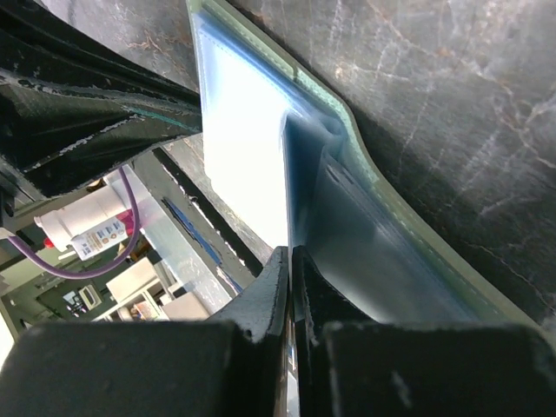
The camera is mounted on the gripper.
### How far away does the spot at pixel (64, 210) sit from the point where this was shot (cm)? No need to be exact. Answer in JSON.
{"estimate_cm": 82}

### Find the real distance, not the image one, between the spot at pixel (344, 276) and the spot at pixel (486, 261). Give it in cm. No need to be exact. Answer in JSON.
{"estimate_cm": 5}

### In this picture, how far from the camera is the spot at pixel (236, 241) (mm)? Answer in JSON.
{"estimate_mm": 292}

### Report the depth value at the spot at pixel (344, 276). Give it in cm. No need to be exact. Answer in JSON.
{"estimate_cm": 14}

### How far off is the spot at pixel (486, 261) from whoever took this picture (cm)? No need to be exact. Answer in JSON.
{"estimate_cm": 9}

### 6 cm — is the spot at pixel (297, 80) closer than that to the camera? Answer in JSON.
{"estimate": false}

